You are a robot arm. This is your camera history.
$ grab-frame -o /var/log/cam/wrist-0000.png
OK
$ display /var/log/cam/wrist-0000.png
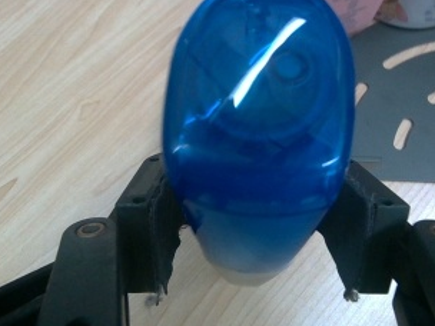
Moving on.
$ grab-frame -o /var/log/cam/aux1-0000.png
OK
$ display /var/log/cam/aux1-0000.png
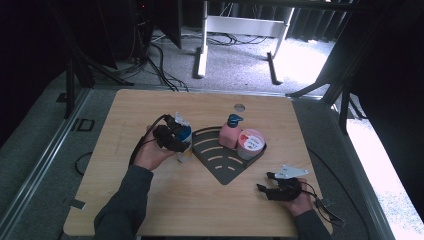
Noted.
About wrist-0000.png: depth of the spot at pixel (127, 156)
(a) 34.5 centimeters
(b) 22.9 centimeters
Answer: (b) 22.9 centimeters
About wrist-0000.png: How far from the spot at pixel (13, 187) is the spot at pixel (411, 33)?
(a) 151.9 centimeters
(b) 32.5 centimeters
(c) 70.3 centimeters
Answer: (b) 32.5 centimeters
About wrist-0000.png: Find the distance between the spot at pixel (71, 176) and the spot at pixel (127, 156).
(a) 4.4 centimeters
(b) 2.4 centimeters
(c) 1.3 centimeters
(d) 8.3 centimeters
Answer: (a) 4.4 centimeters
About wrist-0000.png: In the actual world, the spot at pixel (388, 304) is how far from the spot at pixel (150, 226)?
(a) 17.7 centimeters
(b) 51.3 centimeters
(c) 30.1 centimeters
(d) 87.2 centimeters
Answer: (a) 17.7 centimeters
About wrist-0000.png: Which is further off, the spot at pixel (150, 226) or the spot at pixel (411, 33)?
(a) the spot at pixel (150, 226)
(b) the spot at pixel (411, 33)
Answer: (b) the spot at pixel (411, 33)
